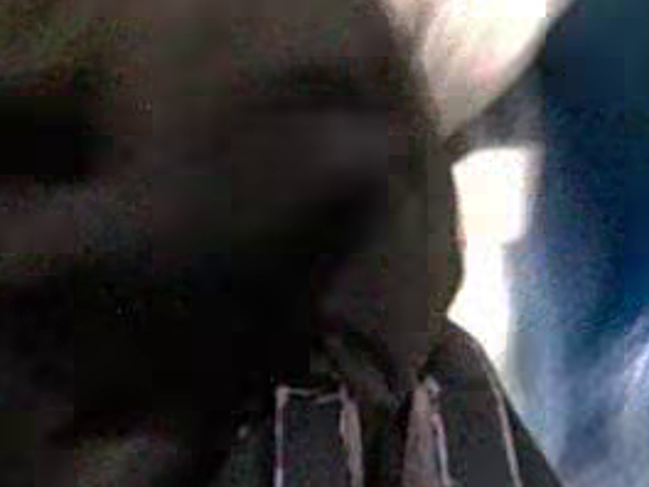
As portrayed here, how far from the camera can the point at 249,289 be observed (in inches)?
3.38

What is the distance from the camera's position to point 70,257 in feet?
0.269

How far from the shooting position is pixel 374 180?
87mm

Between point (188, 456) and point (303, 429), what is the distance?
0.56 inches

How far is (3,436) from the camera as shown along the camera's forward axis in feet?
0.279

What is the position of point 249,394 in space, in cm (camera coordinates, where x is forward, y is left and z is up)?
(8.8, 0.7, -1.3)

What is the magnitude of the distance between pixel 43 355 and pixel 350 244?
0.093 ft

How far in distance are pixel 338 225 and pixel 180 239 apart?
14mm

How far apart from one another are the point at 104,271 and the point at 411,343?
0.027 metres

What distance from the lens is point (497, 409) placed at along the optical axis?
0.083m

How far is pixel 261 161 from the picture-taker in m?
0.084

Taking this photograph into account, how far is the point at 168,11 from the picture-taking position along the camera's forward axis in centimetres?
8.6

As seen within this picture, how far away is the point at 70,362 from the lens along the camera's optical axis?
86mm

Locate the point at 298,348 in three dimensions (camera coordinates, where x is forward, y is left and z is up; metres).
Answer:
(0.089, 0.002, -0.009)

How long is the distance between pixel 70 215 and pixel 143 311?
10mm

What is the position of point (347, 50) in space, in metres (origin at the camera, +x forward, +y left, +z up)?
(0.086, -0.002, 0.017)

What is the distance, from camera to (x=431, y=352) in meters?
0.087

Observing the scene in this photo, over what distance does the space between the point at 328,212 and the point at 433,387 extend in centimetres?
1.7
